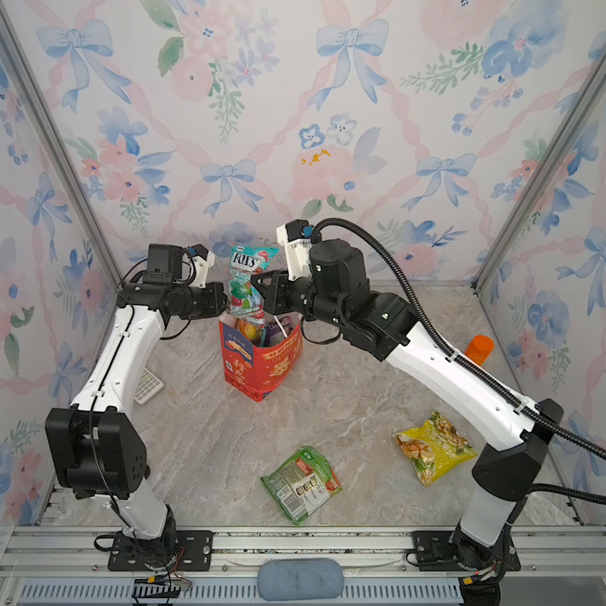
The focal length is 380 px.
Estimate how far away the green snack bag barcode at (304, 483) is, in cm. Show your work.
Actual size ≈ 14.6 cm
Opposite edges: (277, 503), (330, 463)
Apparent size = √((330 − 277)² + (503 − 463)²) = 66 px
Depth = focal length × actual size / apparent size = 380 × 14.6 / 66 = 84.1 cm
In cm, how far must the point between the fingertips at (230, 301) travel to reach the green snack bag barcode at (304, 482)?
43.1
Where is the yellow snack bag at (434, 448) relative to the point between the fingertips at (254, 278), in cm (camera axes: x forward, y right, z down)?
17.8, 39.6, 36.4
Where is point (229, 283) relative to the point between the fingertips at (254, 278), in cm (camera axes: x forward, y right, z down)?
5.8, -5.3, 0.3
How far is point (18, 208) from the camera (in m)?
0.791
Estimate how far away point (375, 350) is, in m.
0.495
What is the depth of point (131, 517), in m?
0.562
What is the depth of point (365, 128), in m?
0.901
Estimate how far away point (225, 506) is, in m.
0.811
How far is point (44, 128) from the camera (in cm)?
85.2
